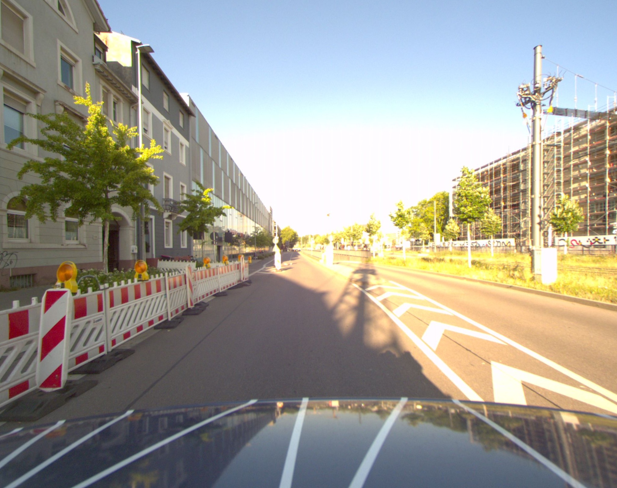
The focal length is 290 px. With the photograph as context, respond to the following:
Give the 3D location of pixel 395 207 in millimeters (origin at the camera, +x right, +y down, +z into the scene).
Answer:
(8202, -3448, 27651)

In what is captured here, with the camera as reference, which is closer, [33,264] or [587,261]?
[33,264]

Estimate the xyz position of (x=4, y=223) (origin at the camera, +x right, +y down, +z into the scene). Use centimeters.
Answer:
(-1083, -72, 1032)

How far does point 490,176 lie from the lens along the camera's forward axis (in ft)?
252

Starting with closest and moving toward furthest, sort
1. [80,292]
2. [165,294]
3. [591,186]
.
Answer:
[165,294]
[80,292]
[591,186]

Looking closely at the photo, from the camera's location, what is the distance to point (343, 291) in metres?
11.3

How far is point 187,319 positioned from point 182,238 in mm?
21461

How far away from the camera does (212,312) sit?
807cm

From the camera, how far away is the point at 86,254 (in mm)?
14365

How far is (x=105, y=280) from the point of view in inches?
383

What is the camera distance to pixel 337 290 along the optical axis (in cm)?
1157

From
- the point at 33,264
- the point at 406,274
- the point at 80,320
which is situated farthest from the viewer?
the point at 406,274

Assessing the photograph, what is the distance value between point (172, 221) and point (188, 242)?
162 inches

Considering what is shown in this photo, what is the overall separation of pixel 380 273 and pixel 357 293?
26.8ft

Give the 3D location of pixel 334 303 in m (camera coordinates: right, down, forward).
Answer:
(0.80, 1.81, 8.76)

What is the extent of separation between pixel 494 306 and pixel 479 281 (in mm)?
4835

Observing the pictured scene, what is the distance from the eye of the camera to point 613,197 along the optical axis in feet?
135

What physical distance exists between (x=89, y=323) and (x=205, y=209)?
17.0m

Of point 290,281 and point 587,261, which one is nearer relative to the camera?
point 290,281

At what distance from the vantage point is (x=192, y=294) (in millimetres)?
7837

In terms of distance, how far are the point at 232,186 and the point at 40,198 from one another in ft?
139

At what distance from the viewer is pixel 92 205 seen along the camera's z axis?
936cm

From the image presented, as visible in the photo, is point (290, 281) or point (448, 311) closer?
point (448, 311)
